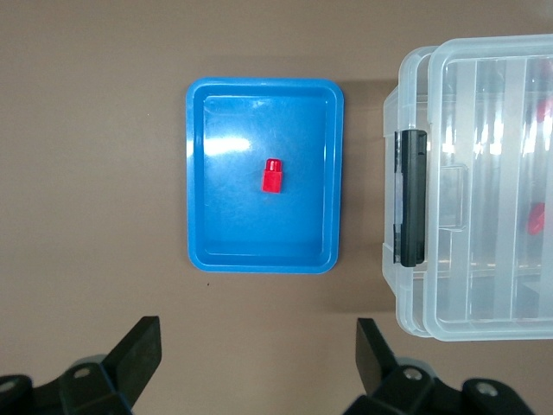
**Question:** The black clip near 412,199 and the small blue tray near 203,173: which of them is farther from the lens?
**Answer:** small blue tray

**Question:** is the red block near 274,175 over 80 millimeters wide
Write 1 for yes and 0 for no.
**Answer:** 0

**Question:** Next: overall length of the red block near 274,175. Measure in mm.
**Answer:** 58

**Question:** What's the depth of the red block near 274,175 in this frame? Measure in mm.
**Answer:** 566

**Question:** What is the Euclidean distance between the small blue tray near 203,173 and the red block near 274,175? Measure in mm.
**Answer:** 131

